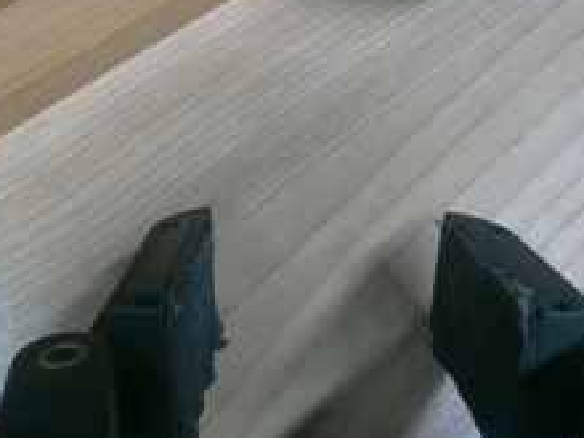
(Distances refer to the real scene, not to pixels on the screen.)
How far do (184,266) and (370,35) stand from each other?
0.085m

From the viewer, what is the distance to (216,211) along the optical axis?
0.118 m

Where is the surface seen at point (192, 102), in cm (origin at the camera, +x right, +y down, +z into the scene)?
(-2.2, -2.6, 12.8)

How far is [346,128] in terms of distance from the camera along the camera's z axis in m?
0.128

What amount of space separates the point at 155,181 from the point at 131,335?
5.6 centimetres

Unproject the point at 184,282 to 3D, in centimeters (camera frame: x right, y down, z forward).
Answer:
(-1.4, 0.8, 7.5)

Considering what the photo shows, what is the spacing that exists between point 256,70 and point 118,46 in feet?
0.101

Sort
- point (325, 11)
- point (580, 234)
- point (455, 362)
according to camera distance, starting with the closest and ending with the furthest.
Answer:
1. point (455, 362)
2. point (580, 234)
3. point (325, 11)

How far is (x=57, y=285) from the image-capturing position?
110mm

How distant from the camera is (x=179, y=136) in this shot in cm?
12.5

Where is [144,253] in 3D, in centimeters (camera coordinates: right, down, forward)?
(-2.1, 0.5, 8.2)

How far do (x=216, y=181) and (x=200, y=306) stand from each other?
0.145 feet

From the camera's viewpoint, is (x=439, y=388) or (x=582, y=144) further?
(x=582, y=144)

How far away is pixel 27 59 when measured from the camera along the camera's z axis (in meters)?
0.119

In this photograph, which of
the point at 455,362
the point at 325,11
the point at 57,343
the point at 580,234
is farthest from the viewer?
the point at 325,11

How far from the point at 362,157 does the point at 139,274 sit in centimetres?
6.4

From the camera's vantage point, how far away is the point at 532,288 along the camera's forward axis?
0.237 ft

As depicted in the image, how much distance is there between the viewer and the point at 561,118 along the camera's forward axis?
0.429 ft

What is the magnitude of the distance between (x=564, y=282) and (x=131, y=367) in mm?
55

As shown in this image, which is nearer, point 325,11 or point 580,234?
point 580,234

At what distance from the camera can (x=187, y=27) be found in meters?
0.136

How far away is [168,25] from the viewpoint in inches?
5.22
